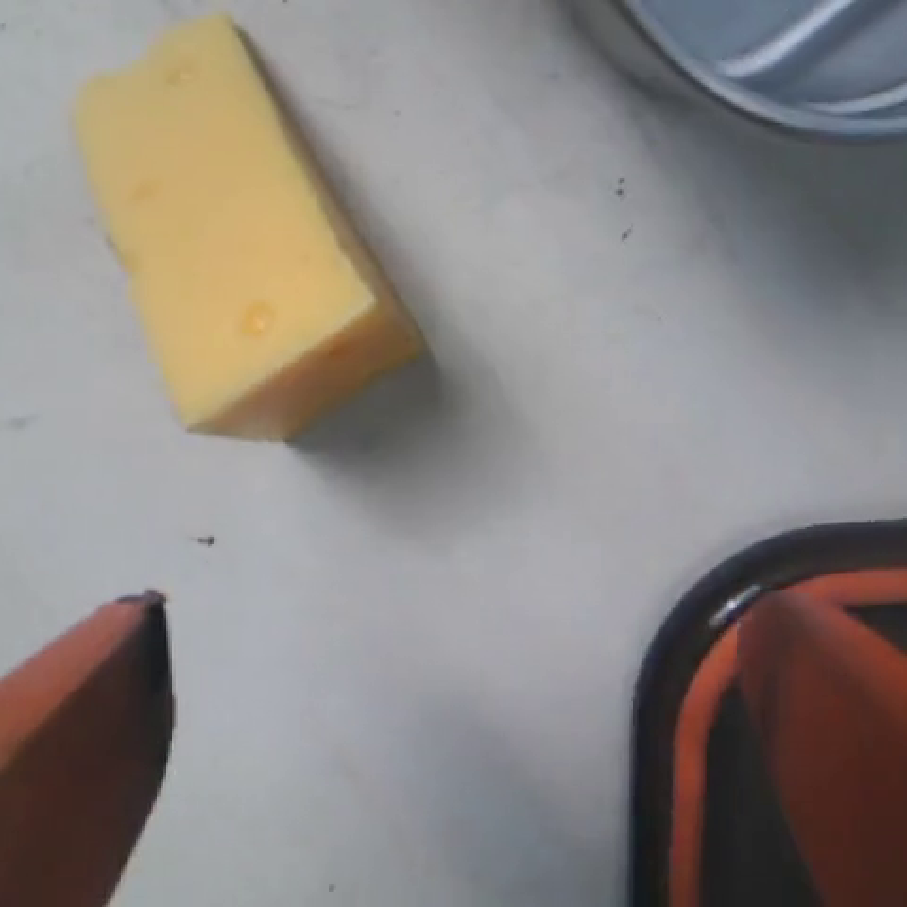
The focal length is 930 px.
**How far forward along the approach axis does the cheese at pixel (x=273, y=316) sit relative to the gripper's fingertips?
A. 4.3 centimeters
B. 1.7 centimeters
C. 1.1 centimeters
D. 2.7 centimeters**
D.

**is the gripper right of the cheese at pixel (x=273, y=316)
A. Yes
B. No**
A.

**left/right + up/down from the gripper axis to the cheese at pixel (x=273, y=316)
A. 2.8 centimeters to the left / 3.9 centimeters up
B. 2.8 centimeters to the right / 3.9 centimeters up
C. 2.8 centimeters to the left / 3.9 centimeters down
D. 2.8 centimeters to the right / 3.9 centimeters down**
A.

